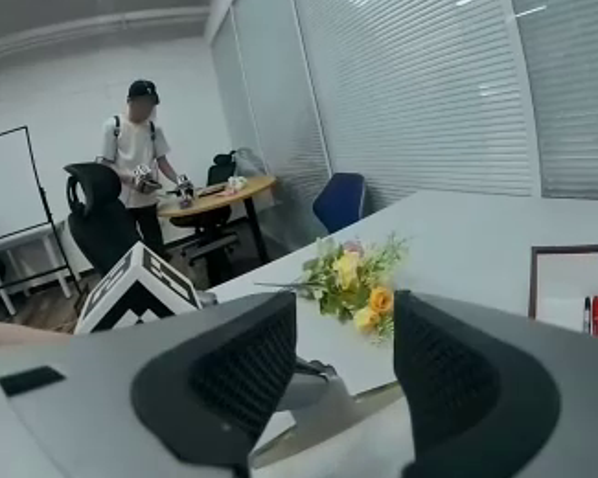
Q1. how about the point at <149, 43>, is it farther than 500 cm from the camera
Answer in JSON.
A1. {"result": false}

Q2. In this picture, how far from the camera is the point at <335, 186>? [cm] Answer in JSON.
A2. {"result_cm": 143.4}

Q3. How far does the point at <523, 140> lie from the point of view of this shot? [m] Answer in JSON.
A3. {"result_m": 0.588}

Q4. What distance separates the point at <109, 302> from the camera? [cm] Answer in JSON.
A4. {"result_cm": 16.2}

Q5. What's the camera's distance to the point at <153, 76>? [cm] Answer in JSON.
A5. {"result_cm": 285.9}

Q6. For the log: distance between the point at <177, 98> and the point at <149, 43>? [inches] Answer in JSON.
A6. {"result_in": 31.3}

